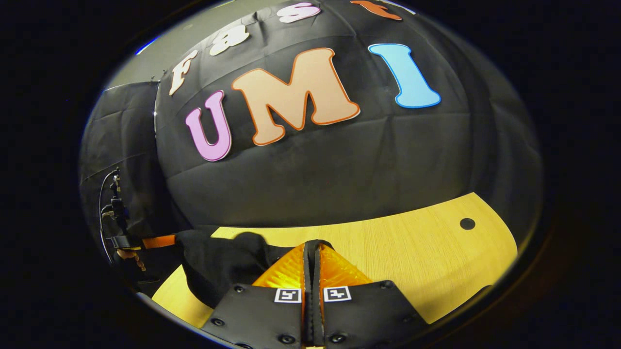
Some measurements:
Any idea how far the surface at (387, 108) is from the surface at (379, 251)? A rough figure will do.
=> 43 cm.
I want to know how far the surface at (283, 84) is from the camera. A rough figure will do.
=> 39 cm.
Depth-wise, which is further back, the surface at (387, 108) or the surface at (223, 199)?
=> The surface at (223, 199).
